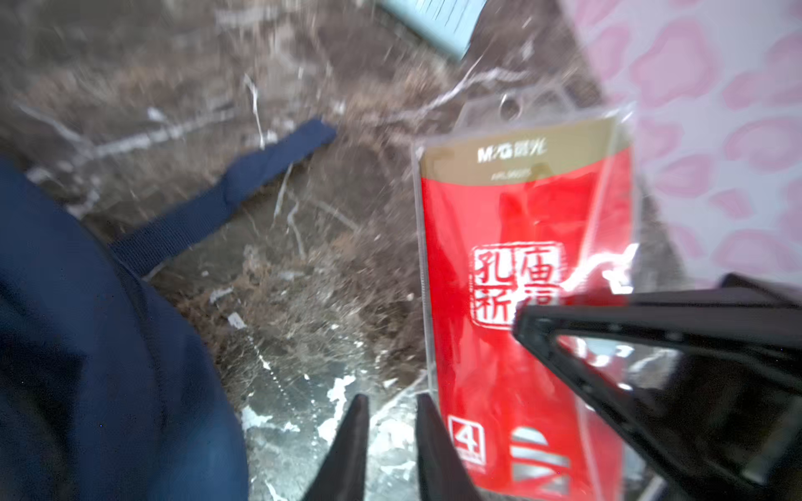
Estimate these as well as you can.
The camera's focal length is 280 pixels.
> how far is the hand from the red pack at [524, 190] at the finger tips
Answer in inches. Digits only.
3.9
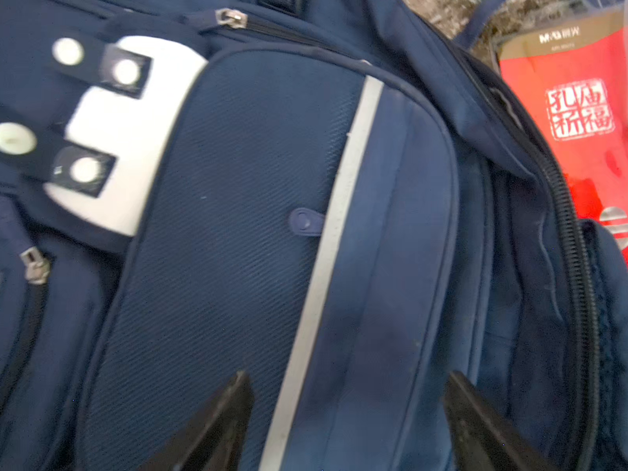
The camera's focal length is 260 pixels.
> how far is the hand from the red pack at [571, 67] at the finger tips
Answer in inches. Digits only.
9.3
